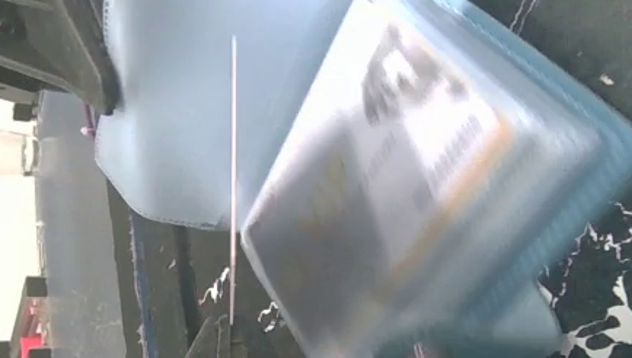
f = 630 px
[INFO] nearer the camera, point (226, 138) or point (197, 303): Point (226, 138)
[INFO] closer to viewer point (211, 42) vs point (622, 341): Point (622, 341)
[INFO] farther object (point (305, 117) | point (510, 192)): Point (305, 117)
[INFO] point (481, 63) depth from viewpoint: 14.7 centimeters
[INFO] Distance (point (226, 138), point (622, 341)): 11.3 centimeters
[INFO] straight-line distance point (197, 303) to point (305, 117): 20.7 centimeters
